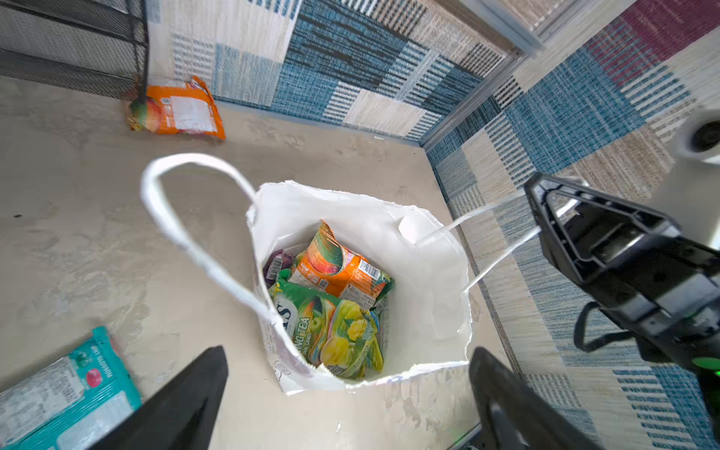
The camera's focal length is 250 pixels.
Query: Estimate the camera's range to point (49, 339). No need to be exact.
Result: 29 cm
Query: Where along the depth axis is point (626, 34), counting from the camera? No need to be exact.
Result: 51 cm
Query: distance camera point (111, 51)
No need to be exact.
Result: 40 cm
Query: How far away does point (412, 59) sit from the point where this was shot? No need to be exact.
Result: 62 cm
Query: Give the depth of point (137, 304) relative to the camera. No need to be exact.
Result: 34 cm
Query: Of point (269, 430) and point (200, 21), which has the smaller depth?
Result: Point (269, 430)
